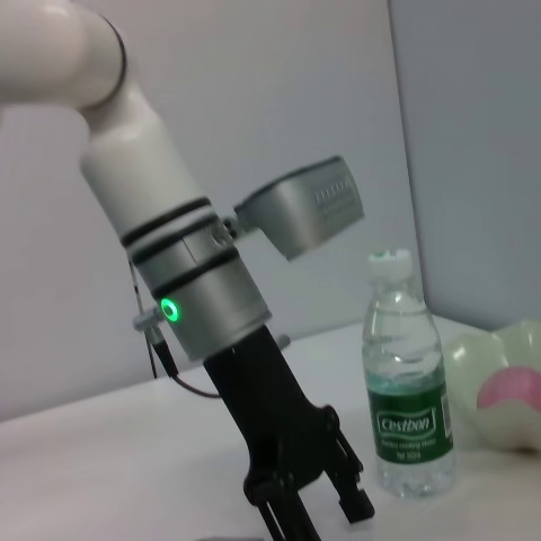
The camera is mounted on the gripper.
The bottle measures 0.057 m across.
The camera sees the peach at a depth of 0.529 m.
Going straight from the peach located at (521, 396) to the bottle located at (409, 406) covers 0.101 m.
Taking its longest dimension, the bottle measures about 0.182 m.
